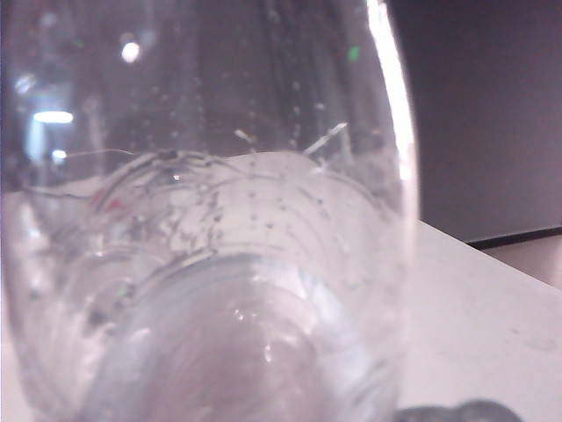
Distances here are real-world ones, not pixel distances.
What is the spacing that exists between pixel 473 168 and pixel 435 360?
5.004 ft

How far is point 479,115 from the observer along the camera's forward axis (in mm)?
1500

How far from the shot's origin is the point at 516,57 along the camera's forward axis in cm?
144.4

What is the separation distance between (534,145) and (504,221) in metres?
0.35

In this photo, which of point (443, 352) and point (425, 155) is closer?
point (443, 352)

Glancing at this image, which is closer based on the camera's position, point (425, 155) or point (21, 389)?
point (21, 389)

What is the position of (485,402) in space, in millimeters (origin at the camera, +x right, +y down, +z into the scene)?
(110, 106, 222)

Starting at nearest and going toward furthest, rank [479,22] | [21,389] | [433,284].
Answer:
1. [21,389]
2. [433,284]
3. [479,22]

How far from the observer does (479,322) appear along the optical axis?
0.928ft

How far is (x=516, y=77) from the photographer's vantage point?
1480 millimetres

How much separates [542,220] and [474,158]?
0.60 metres

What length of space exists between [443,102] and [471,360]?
1.34 m

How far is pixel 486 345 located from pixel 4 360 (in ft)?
0.98

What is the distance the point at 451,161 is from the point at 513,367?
4.683 ft

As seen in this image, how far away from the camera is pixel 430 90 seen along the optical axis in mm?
1386

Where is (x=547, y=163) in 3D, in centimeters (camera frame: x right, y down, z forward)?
(112.4, -19.7, 172.4)

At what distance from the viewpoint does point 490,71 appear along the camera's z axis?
1.43 m

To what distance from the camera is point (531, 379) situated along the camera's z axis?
237 millimetres

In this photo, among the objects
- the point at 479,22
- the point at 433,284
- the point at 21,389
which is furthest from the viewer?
the point at 479,22

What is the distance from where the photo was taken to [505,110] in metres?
1.53

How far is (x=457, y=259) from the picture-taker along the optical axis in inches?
14.10

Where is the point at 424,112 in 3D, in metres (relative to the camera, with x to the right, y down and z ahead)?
(0.490, -0.342, 1.416)

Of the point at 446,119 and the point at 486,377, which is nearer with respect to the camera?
the point at 486,377
